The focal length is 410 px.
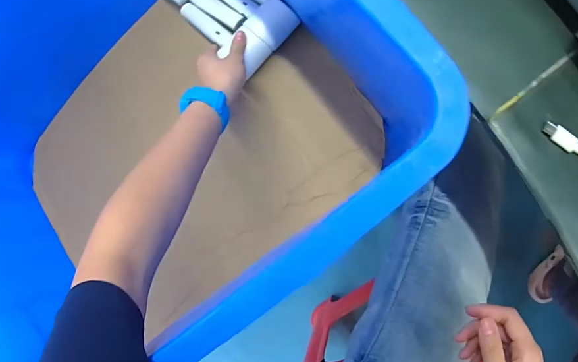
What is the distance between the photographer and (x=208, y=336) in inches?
8.93

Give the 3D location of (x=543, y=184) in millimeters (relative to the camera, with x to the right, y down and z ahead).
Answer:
(156, -2, 214)

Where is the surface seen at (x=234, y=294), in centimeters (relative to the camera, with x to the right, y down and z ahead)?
(-3.2, 6.5, 22.7)

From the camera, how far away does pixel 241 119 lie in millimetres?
550

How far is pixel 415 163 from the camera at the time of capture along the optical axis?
0.633 ft

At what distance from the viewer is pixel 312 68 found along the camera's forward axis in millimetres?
530

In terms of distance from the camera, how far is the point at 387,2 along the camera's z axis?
0.627 ft

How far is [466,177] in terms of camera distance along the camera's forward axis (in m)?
0.433

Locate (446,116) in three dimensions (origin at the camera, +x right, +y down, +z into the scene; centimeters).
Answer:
(7.7, -3.3, 18.7)

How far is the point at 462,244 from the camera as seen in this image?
42.1cm

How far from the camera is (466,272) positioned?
0.415m

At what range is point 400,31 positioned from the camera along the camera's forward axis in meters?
0.190
